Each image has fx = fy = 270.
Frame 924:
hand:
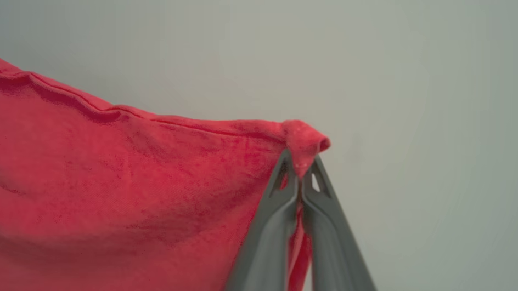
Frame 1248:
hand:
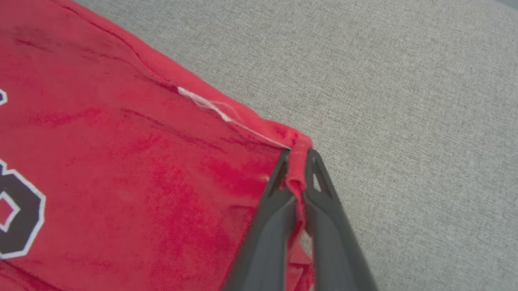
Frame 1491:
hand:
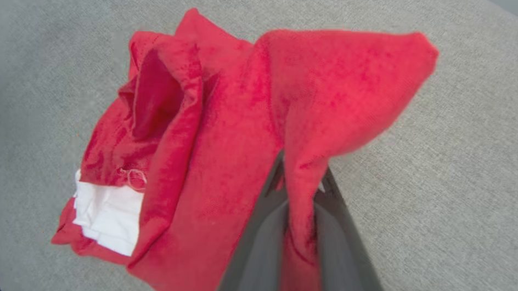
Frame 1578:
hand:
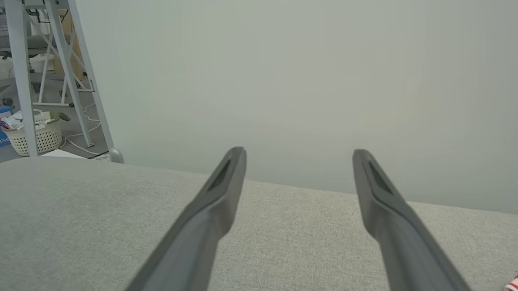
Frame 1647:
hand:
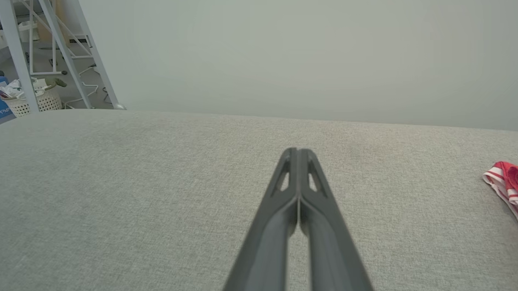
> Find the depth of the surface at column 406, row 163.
32.6cm
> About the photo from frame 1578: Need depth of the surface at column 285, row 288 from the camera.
26.6cm
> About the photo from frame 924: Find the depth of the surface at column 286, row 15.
29.6cm
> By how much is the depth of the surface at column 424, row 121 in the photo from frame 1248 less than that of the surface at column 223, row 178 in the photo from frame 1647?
16.0cm
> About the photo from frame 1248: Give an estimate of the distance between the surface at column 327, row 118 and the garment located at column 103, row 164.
14.2cm
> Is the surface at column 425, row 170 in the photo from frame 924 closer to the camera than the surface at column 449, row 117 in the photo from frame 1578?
Yes
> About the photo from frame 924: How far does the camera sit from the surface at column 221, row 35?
32.0cm
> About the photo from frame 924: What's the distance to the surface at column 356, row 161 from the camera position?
30.9cm
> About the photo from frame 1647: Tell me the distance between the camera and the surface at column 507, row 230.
22.9cm
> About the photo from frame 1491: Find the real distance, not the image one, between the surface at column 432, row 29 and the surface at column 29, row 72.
38.3cm
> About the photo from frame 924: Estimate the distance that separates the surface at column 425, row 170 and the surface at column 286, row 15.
23.3cm
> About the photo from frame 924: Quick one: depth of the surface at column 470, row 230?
27.5cm
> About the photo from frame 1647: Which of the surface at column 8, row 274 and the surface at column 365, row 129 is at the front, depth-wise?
The surface at column 8, row 274
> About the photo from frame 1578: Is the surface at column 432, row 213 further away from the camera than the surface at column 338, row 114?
No
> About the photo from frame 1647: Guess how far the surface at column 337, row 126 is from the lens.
43.4cm
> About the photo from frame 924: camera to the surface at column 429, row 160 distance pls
27.8cm
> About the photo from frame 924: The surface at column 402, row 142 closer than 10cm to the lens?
No
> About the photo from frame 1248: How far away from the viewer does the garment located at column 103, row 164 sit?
17.4cm
